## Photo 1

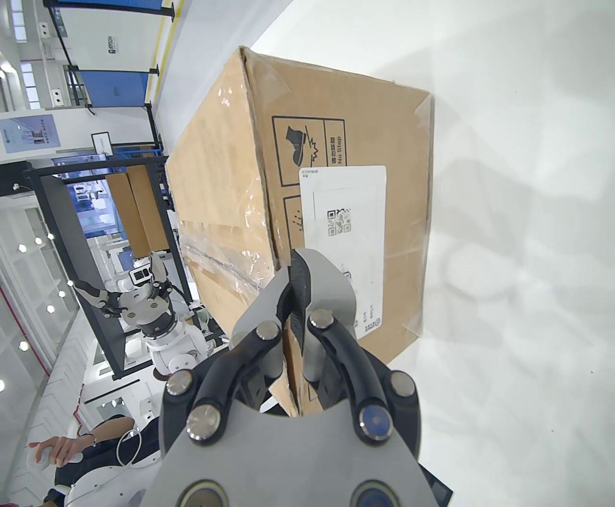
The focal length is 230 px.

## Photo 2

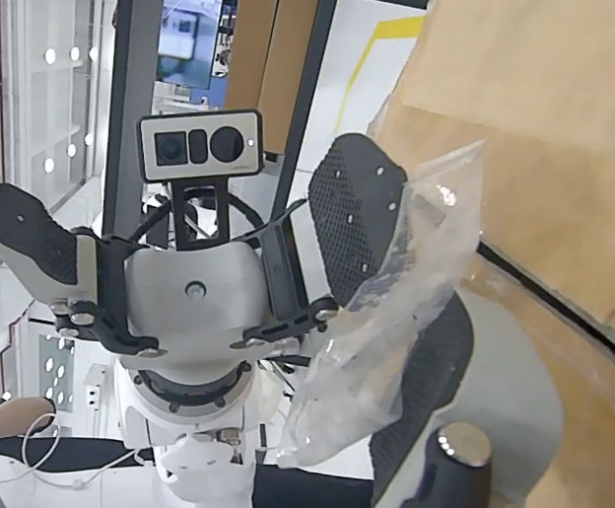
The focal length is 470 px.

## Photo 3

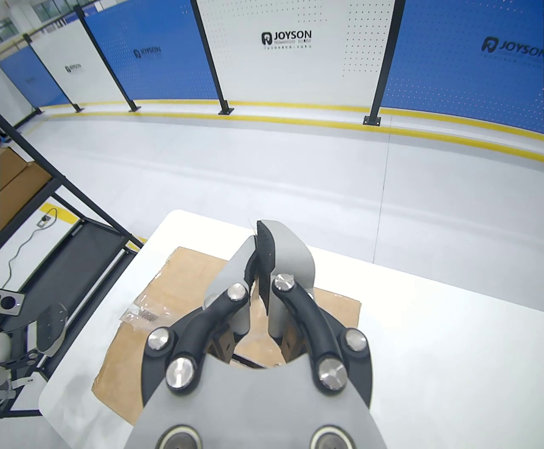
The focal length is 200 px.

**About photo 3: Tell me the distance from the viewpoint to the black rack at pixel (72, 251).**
33.5 inches

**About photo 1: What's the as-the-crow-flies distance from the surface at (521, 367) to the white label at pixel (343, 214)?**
7.7 inches

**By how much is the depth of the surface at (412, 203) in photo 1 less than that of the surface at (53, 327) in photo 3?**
1.4 inches

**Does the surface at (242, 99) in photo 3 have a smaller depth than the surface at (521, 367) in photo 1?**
no

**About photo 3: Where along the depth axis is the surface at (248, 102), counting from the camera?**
80.2 inches

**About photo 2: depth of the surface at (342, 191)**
6.7 inches

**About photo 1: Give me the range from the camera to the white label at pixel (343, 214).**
5.8 inches

